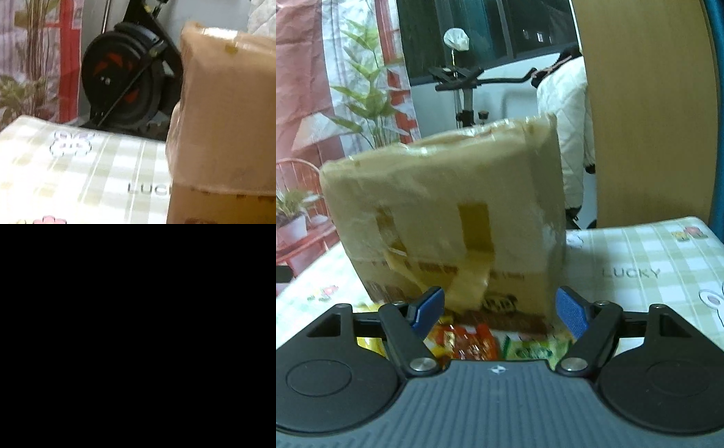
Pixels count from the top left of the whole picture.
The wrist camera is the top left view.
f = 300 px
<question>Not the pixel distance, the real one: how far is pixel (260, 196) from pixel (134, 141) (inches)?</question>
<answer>11.0 in</answer>
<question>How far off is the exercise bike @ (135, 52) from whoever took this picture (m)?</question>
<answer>1.219 m</answer>
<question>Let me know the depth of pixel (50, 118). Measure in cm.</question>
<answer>106.8 cm</answer>
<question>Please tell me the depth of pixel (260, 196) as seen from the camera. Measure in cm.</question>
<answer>24.1 cm</answer>
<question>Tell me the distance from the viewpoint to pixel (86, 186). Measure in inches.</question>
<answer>14.9 in</answer>
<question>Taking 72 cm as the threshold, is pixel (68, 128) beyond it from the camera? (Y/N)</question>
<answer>N</answer>
